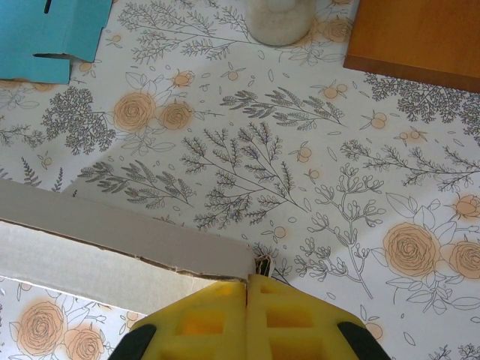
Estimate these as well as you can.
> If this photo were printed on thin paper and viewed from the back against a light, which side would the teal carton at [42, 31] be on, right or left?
right
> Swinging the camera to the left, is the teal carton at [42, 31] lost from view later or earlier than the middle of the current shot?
later
